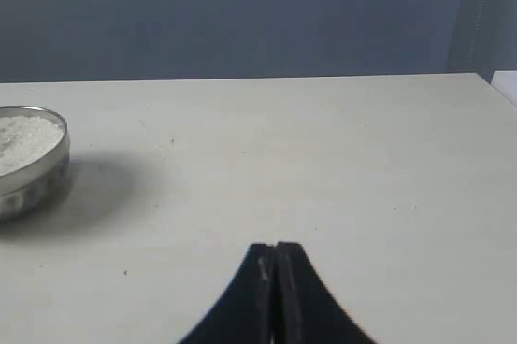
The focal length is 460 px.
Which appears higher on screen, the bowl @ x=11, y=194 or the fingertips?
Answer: the bowl @ x=11, y=194
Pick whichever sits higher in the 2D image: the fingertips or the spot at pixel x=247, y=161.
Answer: the spot at pixel x=247, y=161
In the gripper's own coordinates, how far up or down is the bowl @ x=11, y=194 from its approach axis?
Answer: 9cm down
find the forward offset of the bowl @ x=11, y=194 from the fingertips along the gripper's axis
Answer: approximately 23cm
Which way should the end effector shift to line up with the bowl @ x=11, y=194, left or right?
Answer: left
